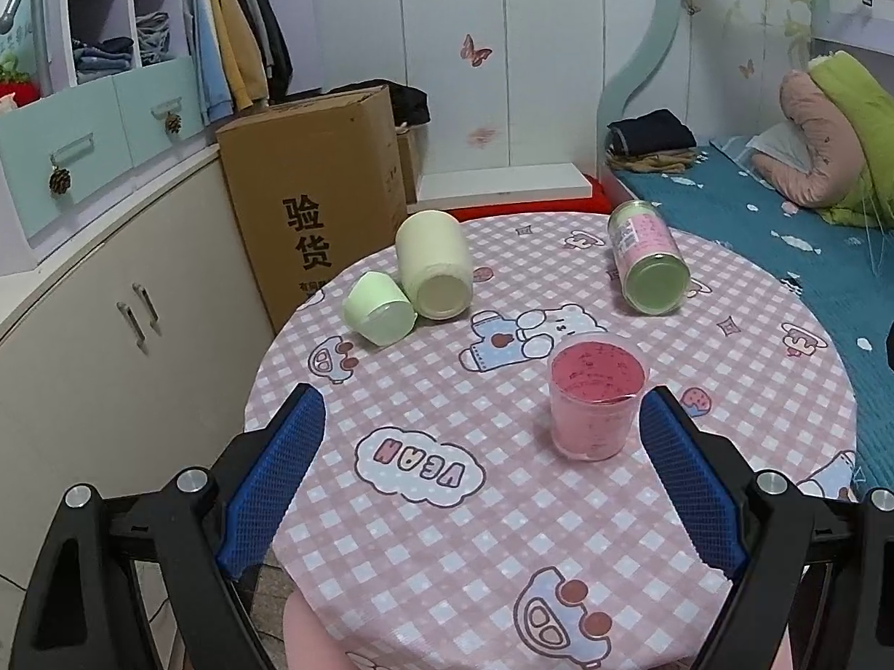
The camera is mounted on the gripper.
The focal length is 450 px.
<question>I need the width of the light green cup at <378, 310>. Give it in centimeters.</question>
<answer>I'd say 6.8 cm.</answer>
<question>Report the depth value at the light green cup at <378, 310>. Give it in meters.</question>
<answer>I'd say 0.388 m.</answer>
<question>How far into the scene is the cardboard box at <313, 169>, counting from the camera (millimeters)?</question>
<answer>Close to 1072 mm.</answer>
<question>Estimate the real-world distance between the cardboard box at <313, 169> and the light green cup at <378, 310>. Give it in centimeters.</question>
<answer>Best guess: 81.9 cm.</answer>
